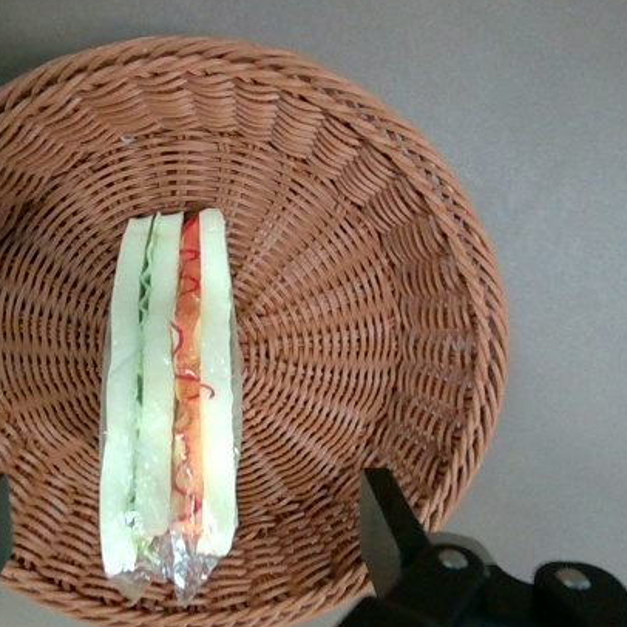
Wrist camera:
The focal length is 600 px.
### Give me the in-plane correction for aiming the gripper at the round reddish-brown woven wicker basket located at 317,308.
Right: 3.9 cm; up: 1.6 cm

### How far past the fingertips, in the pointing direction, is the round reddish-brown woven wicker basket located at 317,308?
Approx. 14.8 cm

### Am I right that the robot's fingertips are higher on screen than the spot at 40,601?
Yes

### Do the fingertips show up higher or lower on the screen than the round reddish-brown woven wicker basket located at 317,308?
Lower

